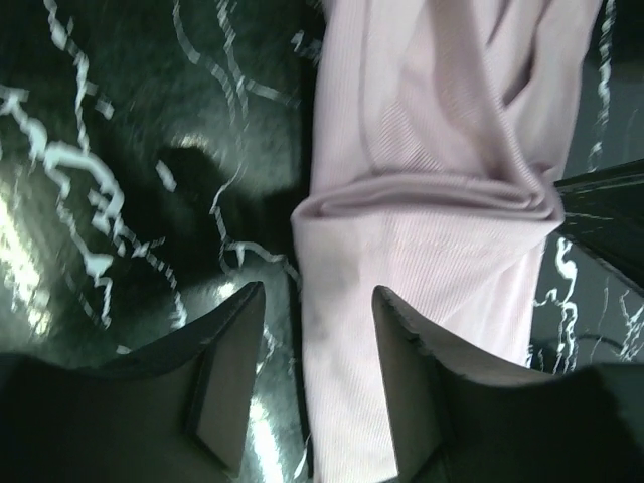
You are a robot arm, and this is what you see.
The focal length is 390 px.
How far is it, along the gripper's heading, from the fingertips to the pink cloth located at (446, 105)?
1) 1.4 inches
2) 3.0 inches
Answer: 2
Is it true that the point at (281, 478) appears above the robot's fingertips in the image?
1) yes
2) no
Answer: 2
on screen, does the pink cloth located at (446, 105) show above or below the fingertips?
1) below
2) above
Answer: 2
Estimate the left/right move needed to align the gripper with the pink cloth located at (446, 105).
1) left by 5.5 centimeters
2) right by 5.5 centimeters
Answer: 2
